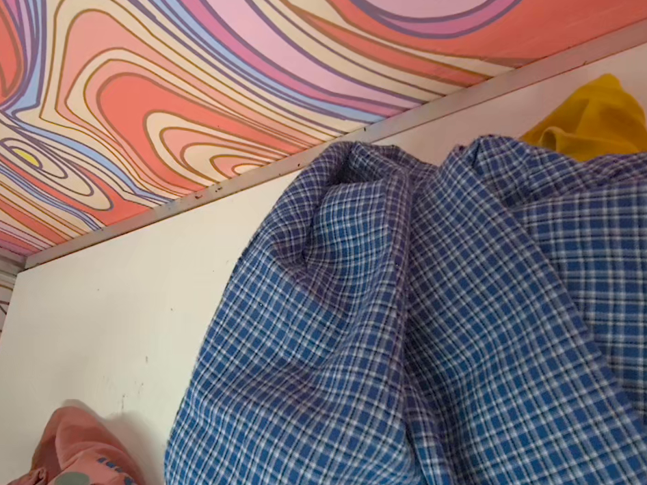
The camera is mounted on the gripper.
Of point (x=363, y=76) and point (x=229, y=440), point (x=229, y=440) is higher.
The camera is 33 centimetres above the table.
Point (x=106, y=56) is 17 centimetres above the table.
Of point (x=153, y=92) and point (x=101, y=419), point (x=153, y=92) is higher.
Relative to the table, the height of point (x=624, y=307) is 14 centimetres.
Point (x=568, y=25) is 0 centimetres above the table.
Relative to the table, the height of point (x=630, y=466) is 13 centimetres.
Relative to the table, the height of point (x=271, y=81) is 7 centimetres.
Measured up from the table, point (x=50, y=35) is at 21 centimetres.
